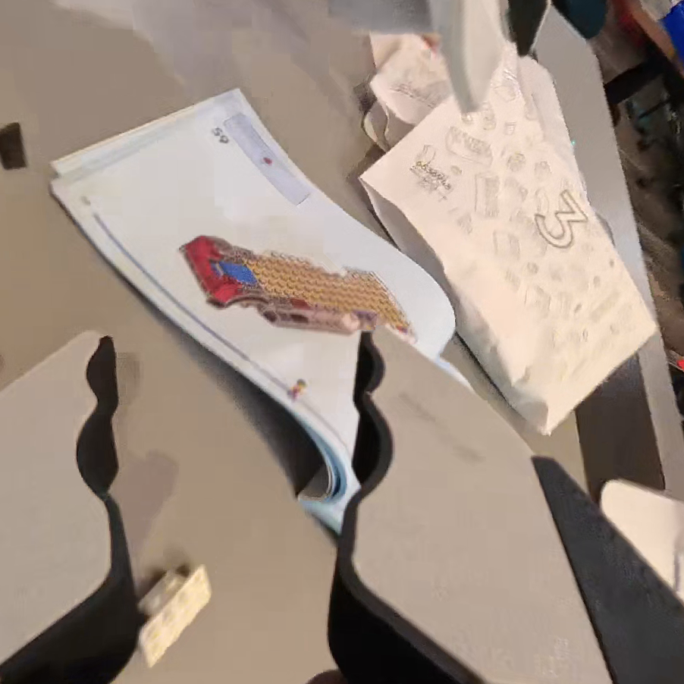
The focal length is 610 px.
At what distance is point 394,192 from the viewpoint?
35.1cm

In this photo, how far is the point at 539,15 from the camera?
0.944 feet

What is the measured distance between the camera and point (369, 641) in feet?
0.23

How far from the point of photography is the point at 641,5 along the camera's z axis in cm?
208.0

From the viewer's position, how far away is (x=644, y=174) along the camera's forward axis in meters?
4.07

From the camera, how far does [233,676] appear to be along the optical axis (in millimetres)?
211

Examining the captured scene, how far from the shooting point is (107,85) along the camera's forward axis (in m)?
0.26

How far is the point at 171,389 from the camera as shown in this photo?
232 millimetres

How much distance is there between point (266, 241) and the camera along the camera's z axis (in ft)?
0.93
